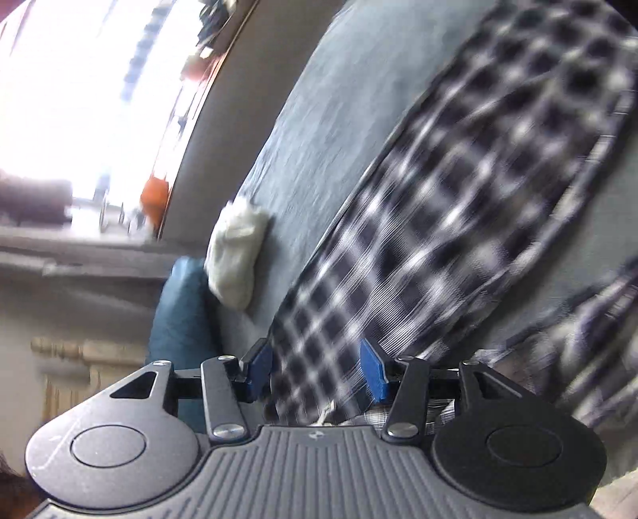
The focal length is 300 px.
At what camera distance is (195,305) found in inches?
30.09

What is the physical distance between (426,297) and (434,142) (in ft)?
0.606

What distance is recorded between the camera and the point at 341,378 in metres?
0.385

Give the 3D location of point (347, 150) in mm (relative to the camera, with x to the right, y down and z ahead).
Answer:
(42, -201, 447)

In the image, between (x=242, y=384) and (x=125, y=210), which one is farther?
(x=125, y=210)

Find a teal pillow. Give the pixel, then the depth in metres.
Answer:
(179, 319), 0.735 metres

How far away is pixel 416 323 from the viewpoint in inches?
11.68

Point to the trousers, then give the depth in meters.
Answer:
(458, 199), 0.282 meters

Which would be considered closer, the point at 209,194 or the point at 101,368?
the point at 101,368

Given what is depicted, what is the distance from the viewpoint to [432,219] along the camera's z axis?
30.7cm

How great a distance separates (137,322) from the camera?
4.182 ft

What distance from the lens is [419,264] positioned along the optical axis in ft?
1.023

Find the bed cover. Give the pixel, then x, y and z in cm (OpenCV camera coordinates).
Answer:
(319, 139), at (-0.4, -25.4, 51.6)

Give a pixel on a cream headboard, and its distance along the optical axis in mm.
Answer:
(79,351), 969 mm

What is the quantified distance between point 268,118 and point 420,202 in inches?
45.80

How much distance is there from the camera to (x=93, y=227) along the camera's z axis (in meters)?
1.444

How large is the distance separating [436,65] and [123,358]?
1.479m

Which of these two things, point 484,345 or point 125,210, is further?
point 125,210

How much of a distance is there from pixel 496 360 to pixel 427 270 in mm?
121

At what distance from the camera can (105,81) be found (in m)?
1.183

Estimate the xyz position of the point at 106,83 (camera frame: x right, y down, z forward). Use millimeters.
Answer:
(-1354, -1209, 1198)
